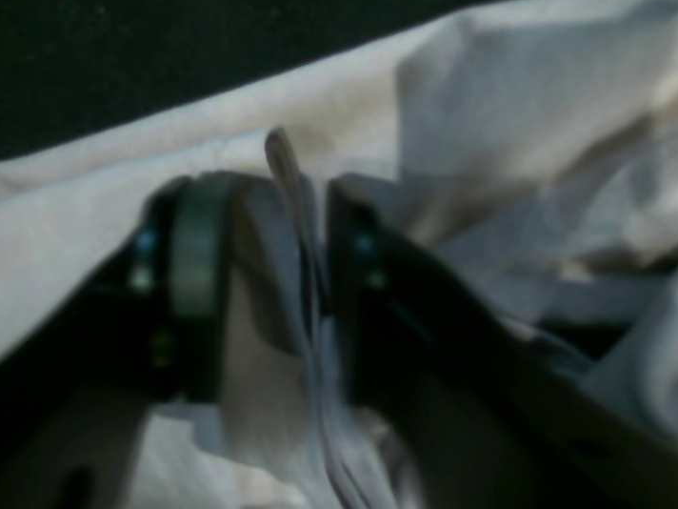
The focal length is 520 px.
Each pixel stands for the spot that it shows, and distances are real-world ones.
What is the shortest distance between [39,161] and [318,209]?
0.084 meters

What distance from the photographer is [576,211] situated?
3.88 inches

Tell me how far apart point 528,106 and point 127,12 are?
3.45 inches

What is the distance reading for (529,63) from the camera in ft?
0.311

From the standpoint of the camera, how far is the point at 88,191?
0.128 m

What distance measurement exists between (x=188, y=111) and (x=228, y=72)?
1.4 centimetres

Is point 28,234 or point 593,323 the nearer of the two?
point 593,323

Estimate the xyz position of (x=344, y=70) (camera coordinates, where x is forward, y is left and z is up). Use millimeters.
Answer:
(107, -1, 37)

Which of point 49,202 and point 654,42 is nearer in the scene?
point 654,42

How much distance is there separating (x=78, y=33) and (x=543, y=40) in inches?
3.98

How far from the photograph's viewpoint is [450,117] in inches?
4.02

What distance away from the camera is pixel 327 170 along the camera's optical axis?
11.1 centimetres

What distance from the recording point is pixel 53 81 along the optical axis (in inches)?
4.94

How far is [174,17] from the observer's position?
11.2 cm

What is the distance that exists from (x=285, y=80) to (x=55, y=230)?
0.073m

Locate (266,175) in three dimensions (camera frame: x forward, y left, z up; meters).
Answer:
(0.108, 0.015, 0.016)

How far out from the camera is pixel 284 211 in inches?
4.24

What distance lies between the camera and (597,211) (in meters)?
0.095

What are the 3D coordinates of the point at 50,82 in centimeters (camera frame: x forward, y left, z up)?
(12.6, 7.4, 4.4)
